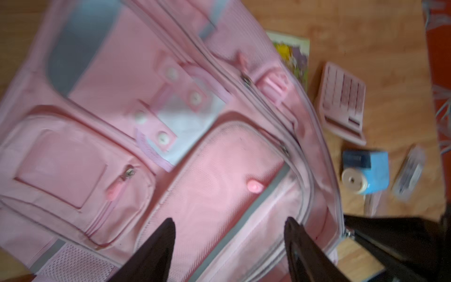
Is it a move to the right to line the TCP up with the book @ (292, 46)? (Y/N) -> Y
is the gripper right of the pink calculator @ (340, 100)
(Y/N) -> N
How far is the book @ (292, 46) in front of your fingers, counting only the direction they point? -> 30.3 centimeters
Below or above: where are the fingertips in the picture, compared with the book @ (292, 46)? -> Below
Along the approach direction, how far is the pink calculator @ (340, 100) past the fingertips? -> 26.8 centimeters
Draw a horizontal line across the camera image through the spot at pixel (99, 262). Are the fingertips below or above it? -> Above
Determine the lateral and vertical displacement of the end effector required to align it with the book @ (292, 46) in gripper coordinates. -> 13.3 centimeters right / 9.5 centimeters up
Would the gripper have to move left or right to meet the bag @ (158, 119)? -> Left
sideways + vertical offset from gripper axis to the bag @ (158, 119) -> 7.4 centimeters left / 2.5 centimeters up
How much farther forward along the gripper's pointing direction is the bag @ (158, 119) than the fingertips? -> 10.0 centimeters
